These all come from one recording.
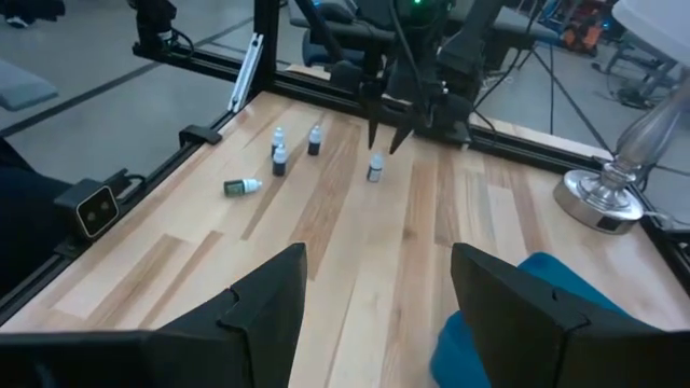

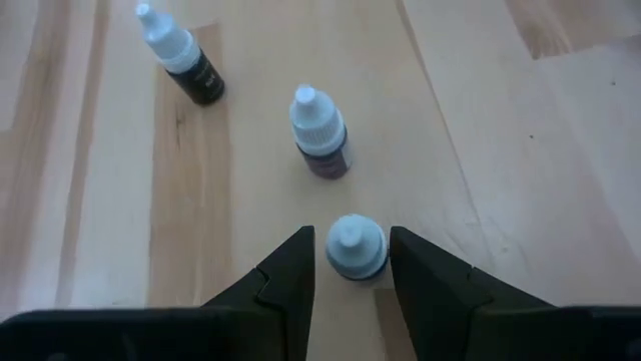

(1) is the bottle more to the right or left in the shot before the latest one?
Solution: left
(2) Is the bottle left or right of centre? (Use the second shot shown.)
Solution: left
